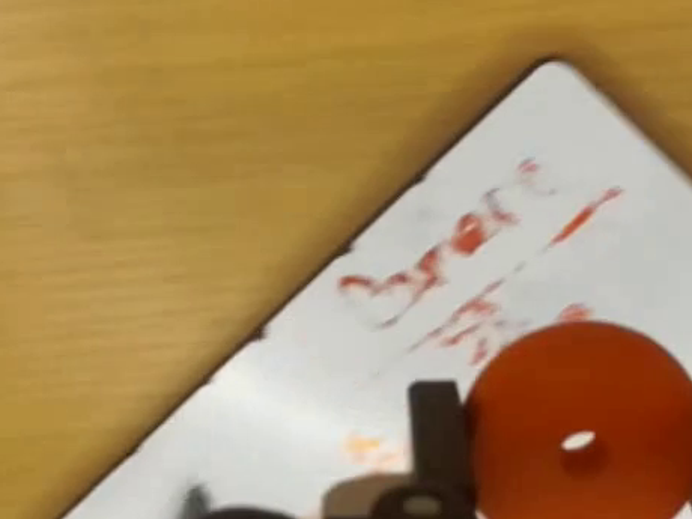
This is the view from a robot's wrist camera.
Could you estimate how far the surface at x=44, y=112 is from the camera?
271 millimeters
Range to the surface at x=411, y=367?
291 millimeters
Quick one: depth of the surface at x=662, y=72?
254 millimeters
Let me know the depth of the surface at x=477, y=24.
252 millimeters
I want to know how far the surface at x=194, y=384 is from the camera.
308 millimeters
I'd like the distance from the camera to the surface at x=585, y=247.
270 millimeters
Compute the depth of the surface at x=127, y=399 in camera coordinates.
311 millimeters
